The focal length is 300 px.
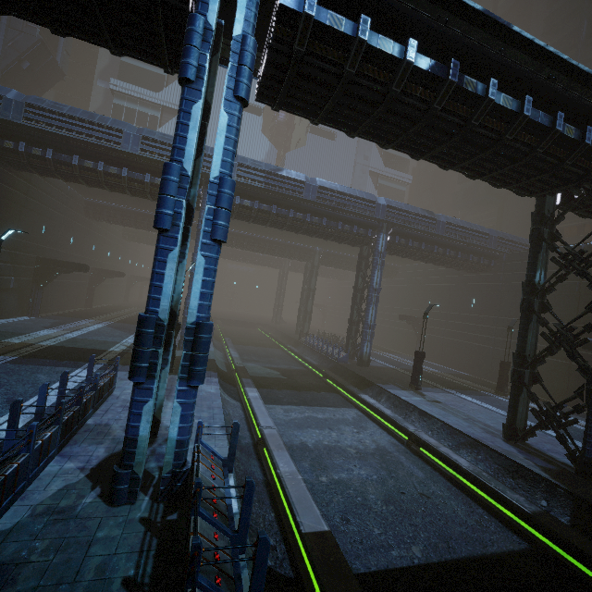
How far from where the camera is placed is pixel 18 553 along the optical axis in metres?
4.46

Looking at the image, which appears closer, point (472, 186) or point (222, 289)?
point (472, 186)

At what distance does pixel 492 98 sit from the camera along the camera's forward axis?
26.4 feet

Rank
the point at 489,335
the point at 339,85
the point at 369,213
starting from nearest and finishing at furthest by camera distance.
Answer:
the point at 339,85, the point at 369,213, the point at 489,335

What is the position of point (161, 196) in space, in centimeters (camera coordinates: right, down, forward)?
(-262, -193, 575)

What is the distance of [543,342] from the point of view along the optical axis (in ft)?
76.8

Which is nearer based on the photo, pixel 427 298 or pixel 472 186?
pixel 427 298

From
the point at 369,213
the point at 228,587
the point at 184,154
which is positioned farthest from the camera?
the point at 369,213

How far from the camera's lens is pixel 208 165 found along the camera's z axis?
19.8 m

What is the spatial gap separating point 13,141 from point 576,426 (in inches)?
1410

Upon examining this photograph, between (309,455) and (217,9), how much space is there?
42.1 ft

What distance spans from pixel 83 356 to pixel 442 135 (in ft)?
60.5

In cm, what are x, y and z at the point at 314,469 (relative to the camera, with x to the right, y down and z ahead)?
(61, 585, 998)

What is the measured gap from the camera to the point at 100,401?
973 centimetres

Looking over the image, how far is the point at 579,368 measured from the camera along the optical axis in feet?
34.2

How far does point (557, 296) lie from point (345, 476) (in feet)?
78.2

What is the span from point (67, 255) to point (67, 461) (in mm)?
29546

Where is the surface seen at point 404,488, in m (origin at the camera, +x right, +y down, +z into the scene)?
(3.55, 6.29, 9.66)

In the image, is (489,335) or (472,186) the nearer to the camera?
(489,335)

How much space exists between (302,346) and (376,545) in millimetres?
25865

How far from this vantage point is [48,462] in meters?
6.54

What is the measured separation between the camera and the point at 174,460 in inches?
234

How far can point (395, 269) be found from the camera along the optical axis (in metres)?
42.6
